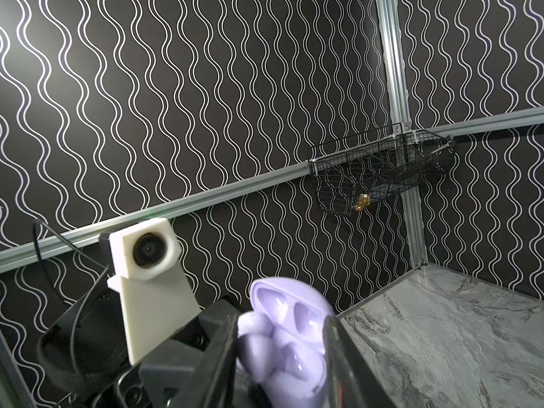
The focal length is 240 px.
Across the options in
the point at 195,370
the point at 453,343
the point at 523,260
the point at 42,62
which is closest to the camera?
the point at 195,370

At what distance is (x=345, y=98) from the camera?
2.131ft

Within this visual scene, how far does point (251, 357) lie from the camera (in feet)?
0.309

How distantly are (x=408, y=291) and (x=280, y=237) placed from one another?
0.397 metres

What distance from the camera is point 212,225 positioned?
1.785ft

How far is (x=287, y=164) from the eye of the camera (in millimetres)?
599

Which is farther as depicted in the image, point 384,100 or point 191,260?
point 384,100

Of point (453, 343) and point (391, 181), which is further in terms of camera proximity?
point (391, 181)

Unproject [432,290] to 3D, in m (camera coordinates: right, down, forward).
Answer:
(0.443, 0.222, 0.638)

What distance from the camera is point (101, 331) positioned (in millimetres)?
197

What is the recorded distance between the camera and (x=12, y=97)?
398mm

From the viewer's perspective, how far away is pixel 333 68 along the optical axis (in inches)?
24.58

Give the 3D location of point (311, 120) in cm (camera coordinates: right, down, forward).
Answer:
(10.5, -20.7, 61.4)

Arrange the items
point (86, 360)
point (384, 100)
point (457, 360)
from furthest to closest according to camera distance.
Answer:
point (384, 100)
point (457, 360)
point (86, 360)

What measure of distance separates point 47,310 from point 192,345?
1.542ft

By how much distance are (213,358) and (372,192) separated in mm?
653

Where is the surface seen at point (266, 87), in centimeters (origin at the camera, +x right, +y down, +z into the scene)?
(-1.3, -26.2, 55.7)

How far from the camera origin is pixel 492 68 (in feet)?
1.659

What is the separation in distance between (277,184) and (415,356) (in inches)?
17.87

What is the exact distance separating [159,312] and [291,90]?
0.551 m

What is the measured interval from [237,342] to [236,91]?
0.526 meters

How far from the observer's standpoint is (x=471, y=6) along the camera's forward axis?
508 millimetres
